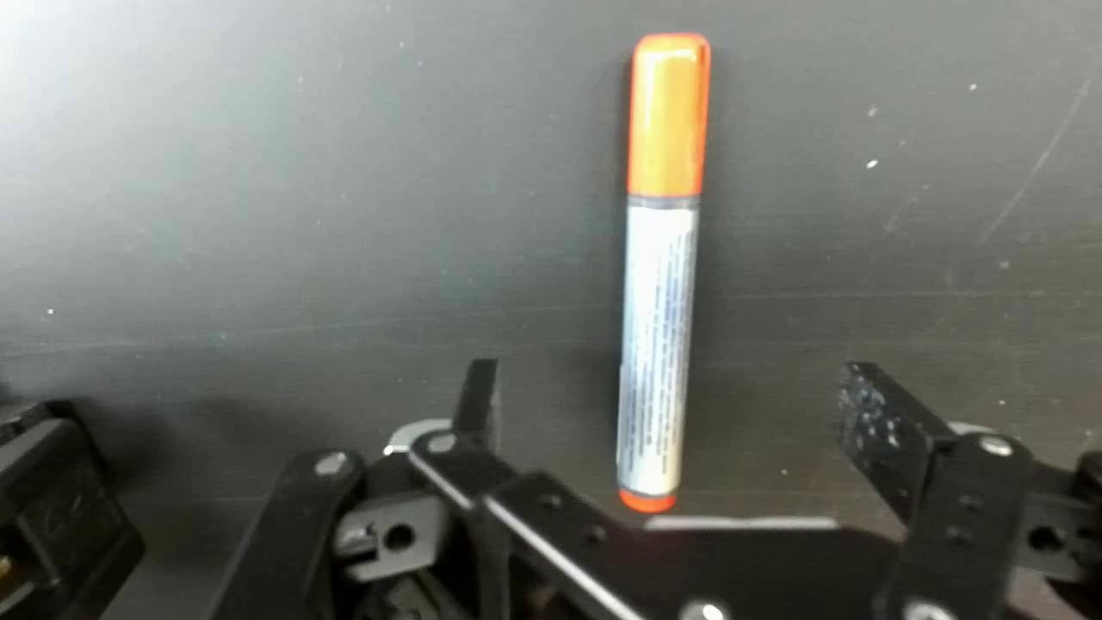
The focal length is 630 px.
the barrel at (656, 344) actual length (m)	0.133
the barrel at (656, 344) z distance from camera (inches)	6.7
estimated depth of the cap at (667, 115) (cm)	15.0
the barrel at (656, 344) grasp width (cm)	1.8
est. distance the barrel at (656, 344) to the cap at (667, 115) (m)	0.059
